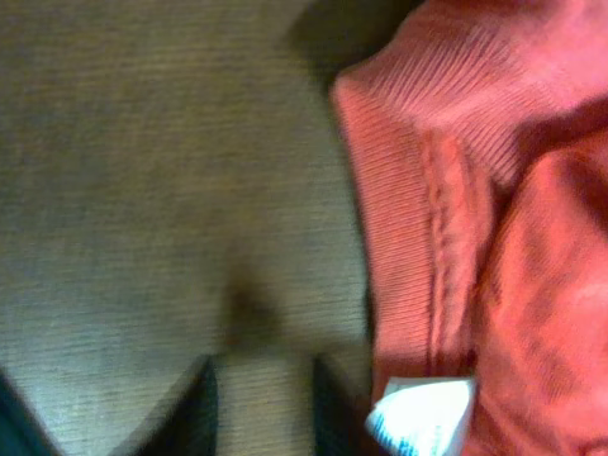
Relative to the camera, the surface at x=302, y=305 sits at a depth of 10.1cm.
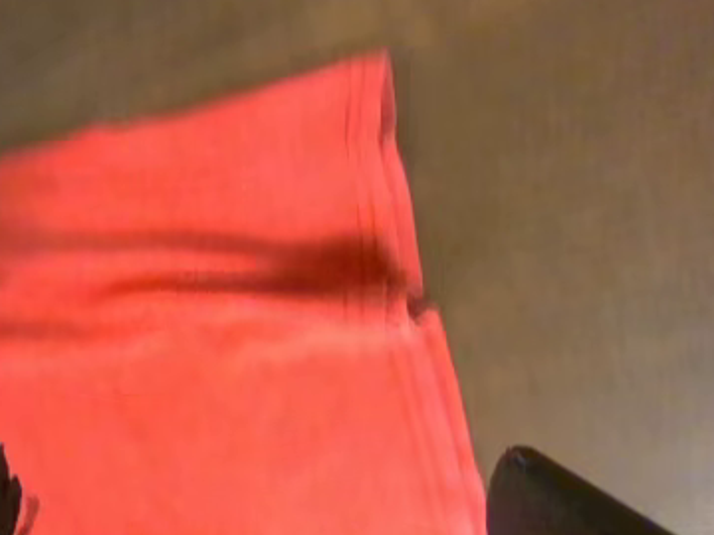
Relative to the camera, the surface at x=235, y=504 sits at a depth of 29.3cm.
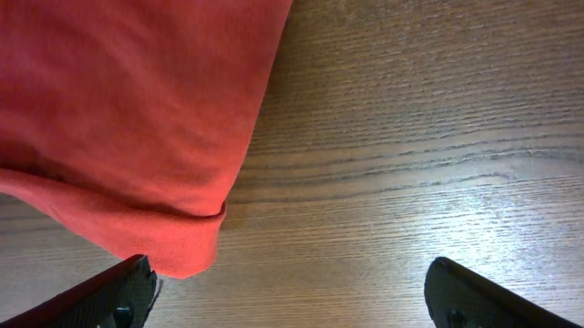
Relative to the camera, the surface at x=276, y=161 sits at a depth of 16.1cm.
